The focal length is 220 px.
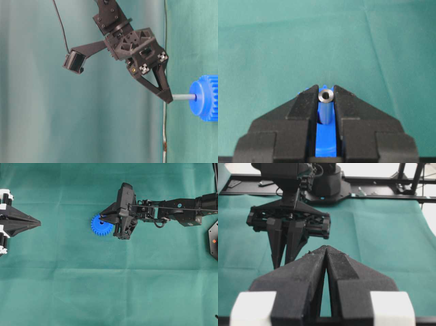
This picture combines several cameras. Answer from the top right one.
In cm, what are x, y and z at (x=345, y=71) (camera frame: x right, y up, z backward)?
(2.5, 1.7, -27.5)

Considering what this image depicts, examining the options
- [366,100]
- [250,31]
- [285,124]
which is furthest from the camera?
[250,31]

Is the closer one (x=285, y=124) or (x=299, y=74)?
(x=285, y=124)

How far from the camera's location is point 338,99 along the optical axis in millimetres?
123

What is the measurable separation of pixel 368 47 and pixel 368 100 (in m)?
0.075

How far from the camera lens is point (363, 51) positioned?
0.944 ft

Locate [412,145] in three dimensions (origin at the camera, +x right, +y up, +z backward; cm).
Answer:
(3.1, -2.2, -7.9)

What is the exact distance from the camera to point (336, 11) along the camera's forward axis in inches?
12.50

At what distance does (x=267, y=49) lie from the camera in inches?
11.43

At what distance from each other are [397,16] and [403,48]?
5.4 cm

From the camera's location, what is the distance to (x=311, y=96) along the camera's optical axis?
0.125 metres

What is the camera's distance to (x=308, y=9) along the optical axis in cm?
32.0

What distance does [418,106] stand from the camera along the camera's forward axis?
0.832 feet

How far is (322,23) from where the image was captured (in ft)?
1.012

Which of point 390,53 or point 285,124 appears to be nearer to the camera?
point 285,124

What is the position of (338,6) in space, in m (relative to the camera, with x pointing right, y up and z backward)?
(0.019, 0.114, -0.322)

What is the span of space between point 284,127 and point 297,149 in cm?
1.3

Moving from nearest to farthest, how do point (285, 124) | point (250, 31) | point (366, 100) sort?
1. point (285, 124)
2. point (366, 100)
3. point (250, 31)

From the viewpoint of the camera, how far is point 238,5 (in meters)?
0.325

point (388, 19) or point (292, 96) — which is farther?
point (388, 19)

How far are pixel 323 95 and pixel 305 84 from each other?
126 millimetres

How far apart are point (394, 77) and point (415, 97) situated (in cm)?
3.3

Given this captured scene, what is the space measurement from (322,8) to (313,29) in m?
0.041
